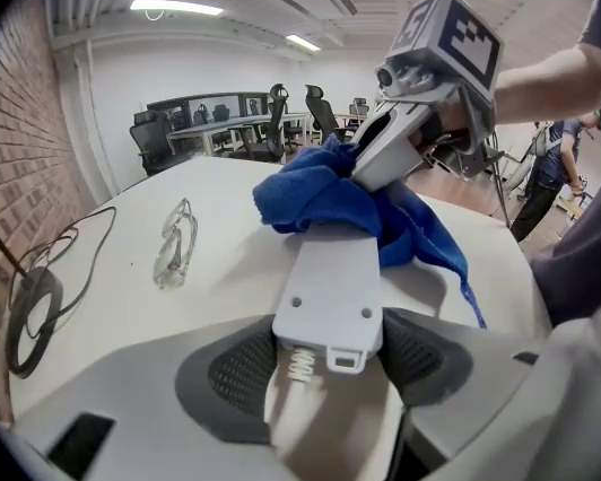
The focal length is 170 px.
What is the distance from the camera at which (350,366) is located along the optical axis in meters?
0.07

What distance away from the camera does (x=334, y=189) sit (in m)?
0.13

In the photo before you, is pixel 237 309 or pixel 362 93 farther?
pixel 362 93

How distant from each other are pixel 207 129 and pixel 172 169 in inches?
67.06

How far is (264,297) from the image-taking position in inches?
5.14

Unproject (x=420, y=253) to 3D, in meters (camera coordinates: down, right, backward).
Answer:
(0.013, 0.104, -0.126)

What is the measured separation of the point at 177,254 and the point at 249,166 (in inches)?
11.48

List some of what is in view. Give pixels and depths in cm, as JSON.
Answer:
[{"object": "power strip", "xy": [331, 287], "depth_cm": 9.3}]

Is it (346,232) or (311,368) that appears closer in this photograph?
(311,368)

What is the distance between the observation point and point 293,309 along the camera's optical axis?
3.37 inches

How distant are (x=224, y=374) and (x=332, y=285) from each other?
0.07m

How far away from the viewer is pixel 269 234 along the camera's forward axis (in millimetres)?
187

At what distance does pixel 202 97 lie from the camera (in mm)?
2728

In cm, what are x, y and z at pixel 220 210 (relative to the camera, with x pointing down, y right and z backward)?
(-4.1, -11.2, -22.9)

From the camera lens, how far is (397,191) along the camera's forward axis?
0.455 ft

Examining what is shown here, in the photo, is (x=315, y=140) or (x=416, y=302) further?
(x=315, y=140)

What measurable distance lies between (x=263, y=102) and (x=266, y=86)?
0.44 m

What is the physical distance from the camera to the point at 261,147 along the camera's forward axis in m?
1.75
